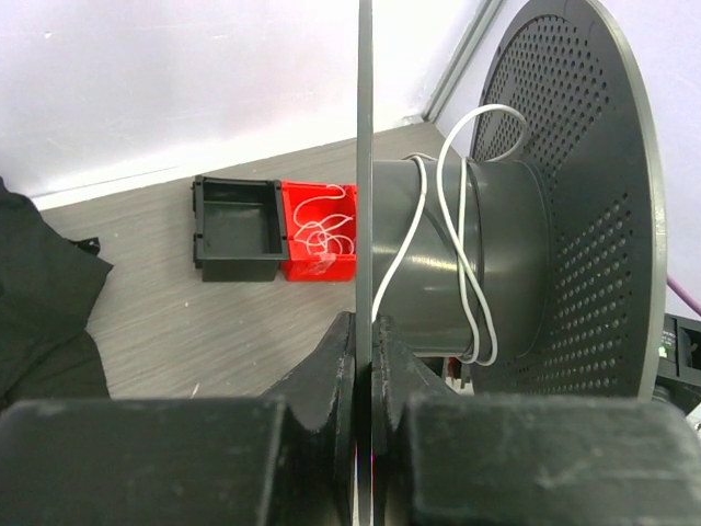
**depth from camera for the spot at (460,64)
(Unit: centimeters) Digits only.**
95.5

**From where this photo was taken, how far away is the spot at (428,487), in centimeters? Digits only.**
3.1

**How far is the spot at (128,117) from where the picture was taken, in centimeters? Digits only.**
66.9

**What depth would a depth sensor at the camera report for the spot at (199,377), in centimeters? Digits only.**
60.9

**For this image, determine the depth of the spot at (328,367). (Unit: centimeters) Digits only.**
9.8

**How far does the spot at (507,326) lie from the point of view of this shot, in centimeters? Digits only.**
15.1

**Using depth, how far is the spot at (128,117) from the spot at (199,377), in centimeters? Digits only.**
37.1

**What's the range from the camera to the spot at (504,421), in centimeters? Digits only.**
3.3

